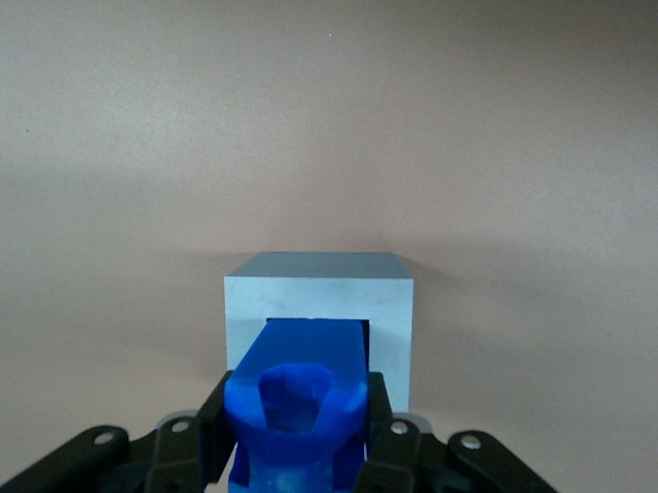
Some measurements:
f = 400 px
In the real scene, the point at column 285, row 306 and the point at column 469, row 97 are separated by 7.0 inches, point to point.
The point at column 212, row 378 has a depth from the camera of 11.1 inches.
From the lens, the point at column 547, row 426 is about 11.1 inches away.
